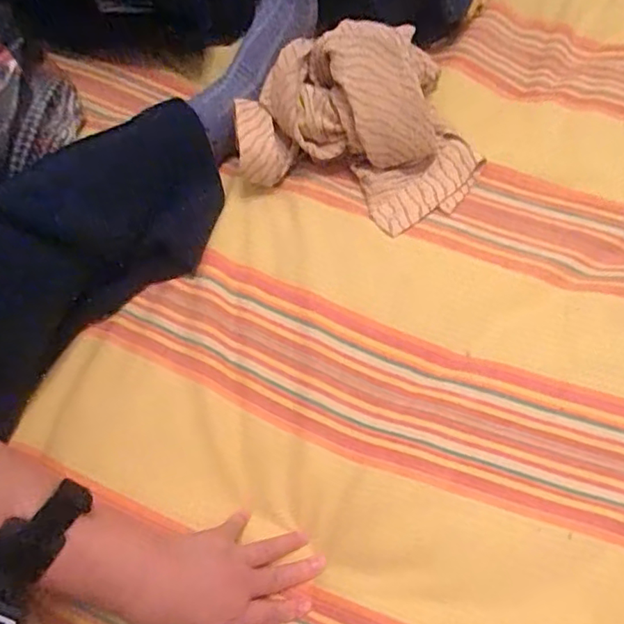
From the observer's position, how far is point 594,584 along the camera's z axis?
37.8 centimetres

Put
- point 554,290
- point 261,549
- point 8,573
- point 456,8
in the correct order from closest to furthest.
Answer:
point 8,573 < point 261,549 < point 554,290 < point 456,8

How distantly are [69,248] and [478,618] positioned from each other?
0.470 m

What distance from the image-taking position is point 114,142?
0.574 m

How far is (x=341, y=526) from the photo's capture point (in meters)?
0.454

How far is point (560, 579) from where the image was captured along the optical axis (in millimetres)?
384

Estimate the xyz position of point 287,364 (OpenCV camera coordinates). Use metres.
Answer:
(-0.019, 0.052, 0.509)

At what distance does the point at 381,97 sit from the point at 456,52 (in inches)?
7.11

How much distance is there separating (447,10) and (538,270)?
1.083 ft

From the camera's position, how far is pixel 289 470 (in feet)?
1.571

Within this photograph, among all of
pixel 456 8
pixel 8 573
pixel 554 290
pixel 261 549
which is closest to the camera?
pixel 8 573

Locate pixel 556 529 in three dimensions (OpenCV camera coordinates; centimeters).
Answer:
(20.2, 18.0, 40.0)

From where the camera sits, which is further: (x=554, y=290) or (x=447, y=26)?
(x=447, y=26)

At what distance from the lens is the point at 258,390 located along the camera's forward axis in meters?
0.505

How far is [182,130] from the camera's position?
1.933ft

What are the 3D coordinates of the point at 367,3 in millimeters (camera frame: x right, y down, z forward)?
(72, -352, 662)

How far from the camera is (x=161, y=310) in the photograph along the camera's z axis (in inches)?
21.65

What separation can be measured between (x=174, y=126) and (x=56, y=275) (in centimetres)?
19.2

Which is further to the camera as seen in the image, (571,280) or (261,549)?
(571,280)

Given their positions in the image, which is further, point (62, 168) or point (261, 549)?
point (62, 168)

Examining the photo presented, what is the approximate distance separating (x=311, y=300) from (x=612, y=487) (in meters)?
0.322

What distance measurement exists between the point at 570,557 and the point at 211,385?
348 millimetres

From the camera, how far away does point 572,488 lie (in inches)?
16.29
